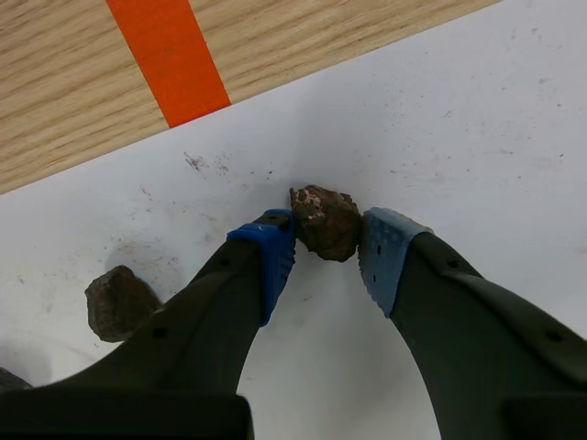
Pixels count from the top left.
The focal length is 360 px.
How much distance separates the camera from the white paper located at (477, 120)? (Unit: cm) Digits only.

10.7

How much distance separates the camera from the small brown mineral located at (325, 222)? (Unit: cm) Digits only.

12.6

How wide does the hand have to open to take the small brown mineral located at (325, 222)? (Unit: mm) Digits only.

24

